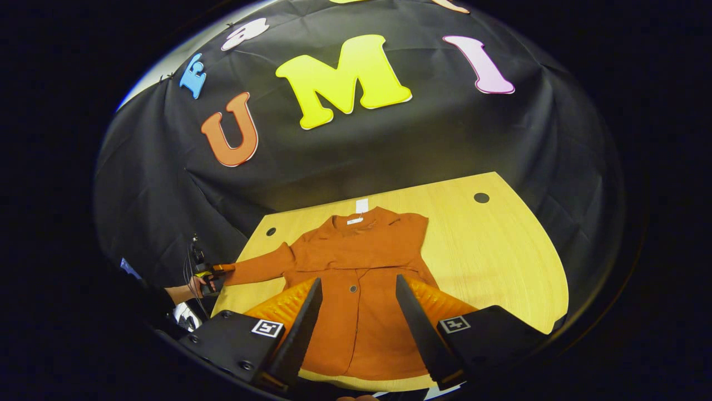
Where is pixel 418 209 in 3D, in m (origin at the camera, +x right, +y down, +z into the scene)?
(0.200, 0.015, 0.556)

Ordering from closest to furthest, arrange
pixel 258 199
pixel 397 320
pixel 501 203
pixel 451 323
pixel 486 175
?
pixel 451 323, pixel 397 320, pixel 501 203, pixel 486 175, pixel 258 199

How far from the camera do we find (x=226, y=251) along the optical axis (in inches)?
31.97

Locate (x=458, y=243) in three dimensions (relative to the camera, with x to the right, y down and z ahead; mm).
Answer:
(266, 113, 405)

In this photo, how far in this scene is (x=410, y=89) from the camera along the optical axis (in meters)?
0.410

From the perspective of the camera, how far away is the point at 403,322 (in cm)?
28.4

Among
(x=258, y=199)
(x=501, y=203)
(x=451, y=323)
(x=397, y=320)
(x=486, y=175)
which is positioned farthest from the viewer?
(x=258, y=199)

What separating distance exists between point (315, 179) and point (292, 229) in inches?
9.58

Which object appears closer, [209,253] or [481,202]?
[481,202]

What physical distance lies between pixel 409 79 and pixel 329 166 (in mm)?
429

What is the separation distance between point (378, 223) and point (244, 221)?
661mm

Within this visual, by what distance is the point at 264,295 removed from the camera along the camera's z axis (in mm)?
440

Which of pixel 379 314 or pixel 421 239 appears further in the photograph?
pixel 421 239

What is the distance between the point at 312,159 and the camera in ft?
1.963

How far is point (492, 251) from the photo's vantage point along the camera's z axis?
1.117 feet

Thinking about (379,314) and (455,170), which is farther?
(455,170)

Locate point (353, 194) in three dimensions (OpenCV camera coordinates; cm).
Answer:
(-1.2, -4.8, 69.9)

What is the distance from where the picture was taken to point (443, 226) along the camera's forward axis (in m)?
0.468

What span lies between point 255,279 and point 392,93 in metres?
0.817

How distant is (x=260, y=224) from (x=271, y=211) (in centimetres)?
10.0

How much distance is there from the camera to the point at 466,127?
46.0 cm

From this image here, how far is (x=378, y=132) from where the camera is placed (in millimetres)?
514

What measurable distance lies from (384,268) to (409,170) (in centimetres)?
38.7
